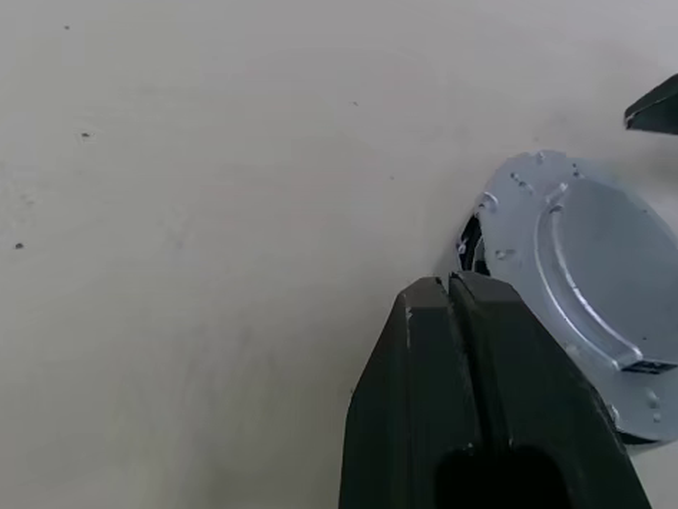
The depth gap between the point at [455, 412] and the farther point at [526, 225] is 7.2 centimetres.
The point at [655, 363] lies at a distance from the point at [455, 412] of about 9.2 centimetres.
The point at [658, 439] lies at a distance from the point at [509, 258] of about 5.4 centimetres.
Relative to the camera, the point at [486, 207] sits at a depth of 13.5 centimetres.
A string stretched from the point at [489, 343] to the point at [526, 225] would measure 7.3 centimetres.
